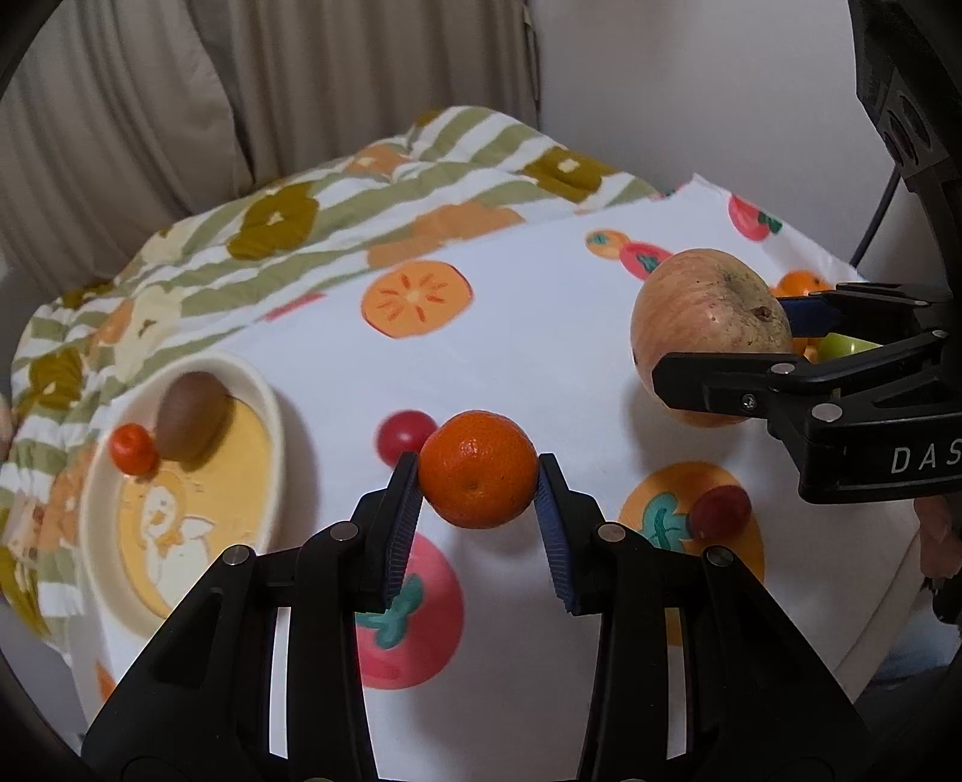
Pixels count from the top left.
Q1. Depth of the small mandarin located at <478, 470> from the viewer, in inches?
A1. 3.9 in

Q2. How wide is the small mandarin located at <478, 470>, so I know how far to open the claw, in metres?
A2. 0.036 m

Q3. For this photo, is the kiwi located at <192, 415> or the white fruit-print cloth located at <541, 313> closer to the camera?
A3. the kiwi

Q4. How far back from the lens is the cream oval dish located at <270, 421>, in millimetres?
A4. 170 mm

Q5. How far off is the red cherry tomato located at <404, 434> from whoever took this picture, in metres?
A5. 0.173 m

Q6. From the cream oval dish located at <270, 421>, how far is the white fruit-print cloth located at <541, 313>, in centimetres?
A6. 18.2 cm

